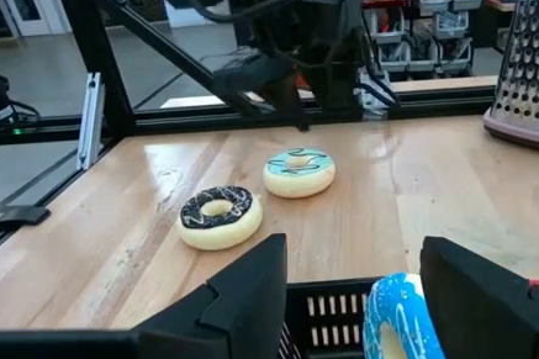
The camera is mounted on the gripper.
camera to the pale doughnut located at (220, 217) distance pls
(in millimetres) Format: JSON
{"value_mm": 377}
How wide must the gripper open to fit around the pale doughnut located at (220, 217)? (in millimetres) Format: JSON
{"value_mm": 78}
